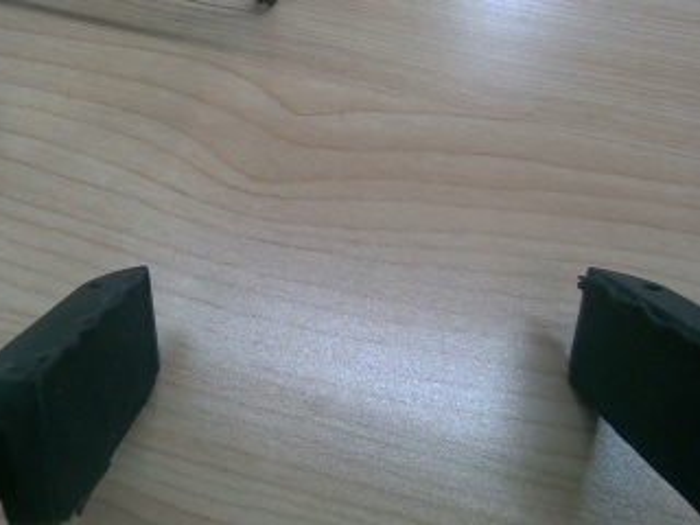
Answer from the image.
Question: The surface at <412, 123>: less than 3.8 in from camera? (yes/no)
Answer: No

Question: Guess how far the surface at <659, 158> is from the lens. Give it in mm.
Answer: 131 mm

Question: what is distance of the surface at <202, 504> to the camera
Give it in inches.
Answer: 3.4 in

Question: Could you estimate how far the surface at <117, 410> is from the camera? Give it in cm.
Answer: 7.1 cm

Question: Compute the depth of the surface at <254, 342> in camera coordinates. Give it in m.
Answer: 0.101 m

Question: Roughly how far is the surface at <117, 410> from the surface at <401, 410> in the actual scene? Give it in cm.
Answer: 5.3 cm

